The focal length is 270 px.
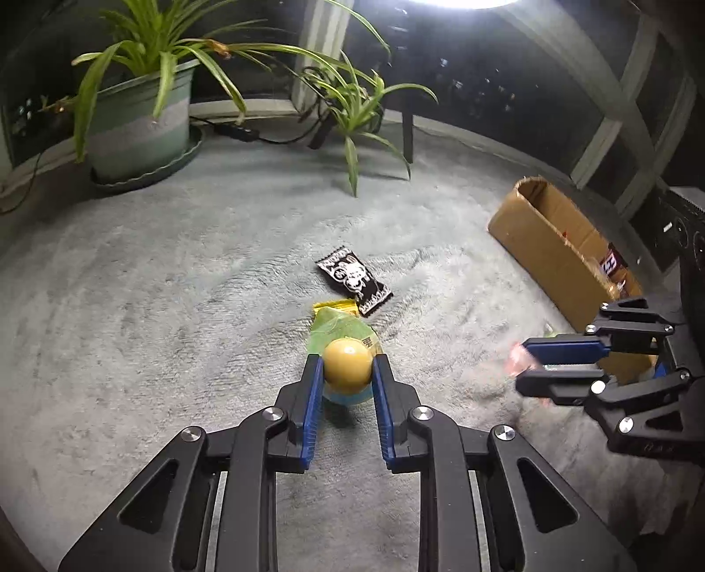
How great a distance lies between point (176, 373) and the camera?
0.405 feet

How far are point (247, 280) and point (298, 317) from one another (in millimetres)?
42

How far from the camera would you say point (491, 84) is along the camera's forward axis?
14.71 inches

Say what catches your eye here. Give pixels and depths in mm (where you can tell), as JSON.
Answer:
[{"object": "black-and-white packet", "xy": [355, 280], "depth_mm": 176}, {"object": "clear green wrapper", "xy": [328, 329]}, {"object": "dark chair leg", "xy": [408, 134], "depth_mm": 293}, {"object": "smaller plant", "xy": [357, 110], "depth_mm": 224}, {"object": "large potted plant", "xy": [137, 128]}, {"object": "black cable", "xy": [247, 132]}]

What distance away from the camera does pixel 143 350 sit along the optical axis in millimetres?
124

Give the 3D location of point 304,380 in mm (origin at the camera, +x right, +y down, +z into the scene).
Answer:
(-17, 34, 100)

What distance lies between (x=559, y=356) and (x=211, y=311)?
21.2cm

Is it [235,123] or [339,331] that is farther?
[235,123]

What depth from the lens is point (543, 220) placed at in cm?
19.9

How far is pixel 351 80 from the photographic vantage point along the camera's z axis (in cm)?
20.8

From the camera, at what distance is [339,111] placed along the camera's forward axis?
8.53 inches

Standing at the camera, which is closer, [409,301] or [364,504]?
[364,504]

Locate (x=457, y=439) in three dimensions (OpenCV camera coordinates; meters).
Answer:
(0.031, 0.042, 0.064)

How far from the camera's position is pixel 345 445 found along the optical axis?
12.4 cm

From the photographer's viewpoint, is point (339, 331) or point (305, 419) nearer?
point (305, 419)

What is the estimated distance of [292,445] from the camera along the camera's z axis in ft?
0.229

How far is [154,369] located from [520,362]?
0.210m

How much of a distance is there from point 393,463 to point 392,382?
35mm
